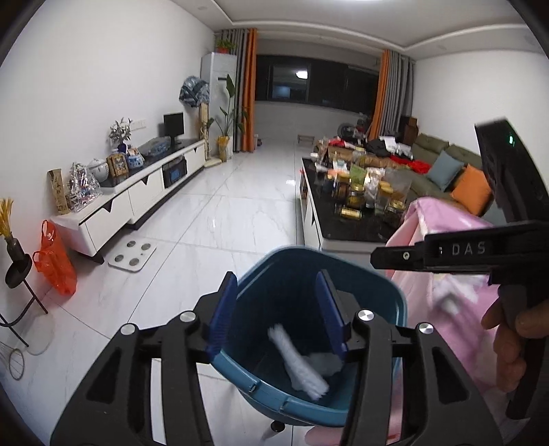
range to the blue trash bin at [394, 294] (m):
0.18
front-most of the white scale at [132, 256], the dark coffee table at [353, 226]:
dark coffee table
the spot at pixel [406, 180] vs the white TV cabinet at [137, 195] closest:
spot at pixel [406, 180]
